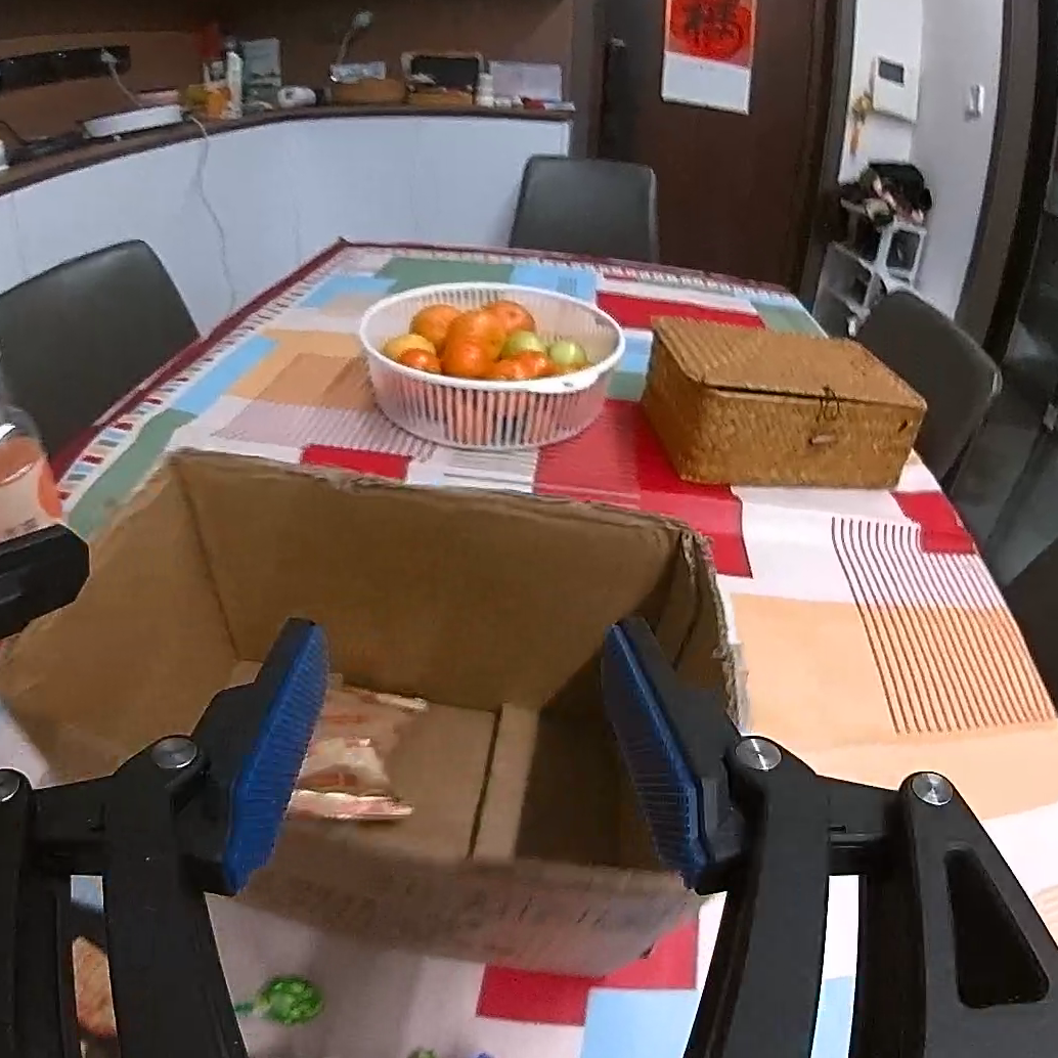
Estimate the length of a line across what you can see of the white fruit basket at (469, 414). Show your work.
Physical size ≈ 21.8 cm
Edge pixels: (367, 366), (615, 366)
Size in pixels = 615 - 367 = 248 px
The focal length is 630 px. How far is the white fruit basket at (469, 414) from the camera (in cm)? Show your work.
Distance from the camera = focal length · physical size / size in pixels = 630 · 21.8 / 248 = 55.4 cm
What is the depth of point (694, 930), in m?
0.221
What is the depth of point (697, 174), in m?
2.096
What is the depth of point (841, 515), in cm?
48.3
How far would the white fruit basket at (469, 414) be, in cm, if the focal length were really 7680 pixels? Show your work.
Distance from the camera = focal length · physical size / size in pixels = 7680 · 21.8 / 248 = 675.1 cm
